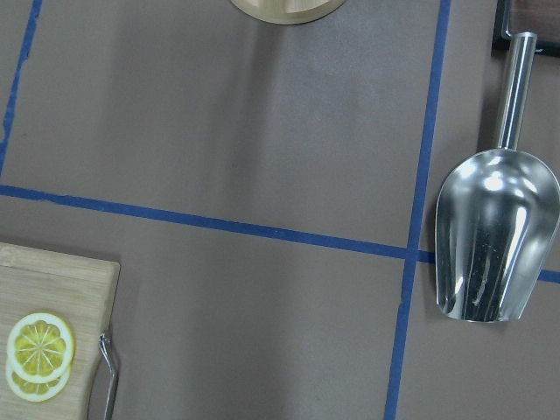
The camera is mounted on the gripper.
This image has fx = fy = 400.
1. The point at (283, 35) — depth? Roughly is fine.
15 inches from the camera.
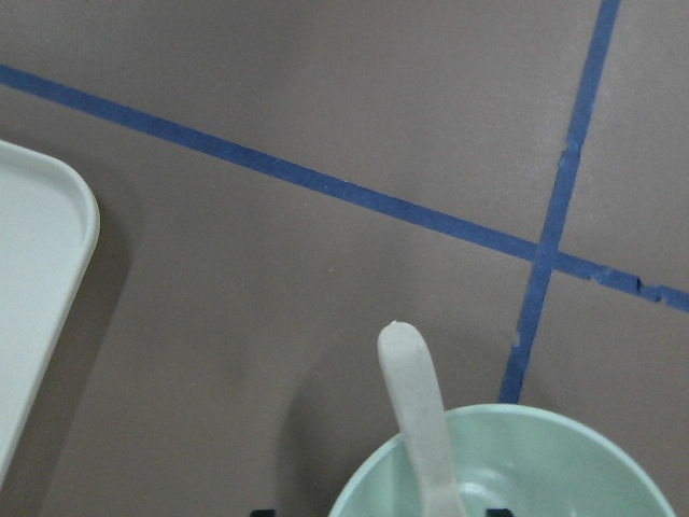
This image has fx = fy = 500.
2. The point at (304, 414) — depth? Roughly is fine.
9 inches from the camera.
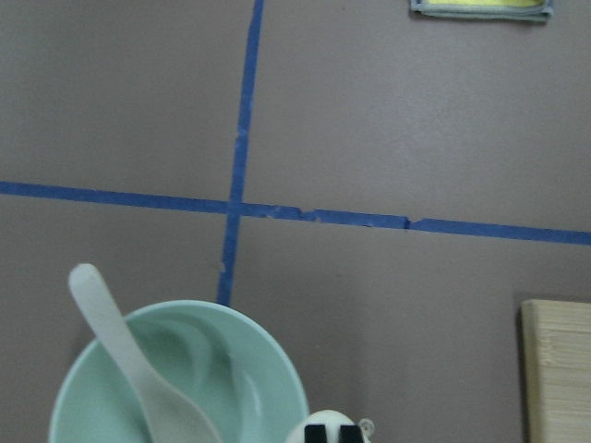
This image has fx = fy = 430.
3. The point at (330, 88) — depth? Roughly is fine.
13 inches from the camera.
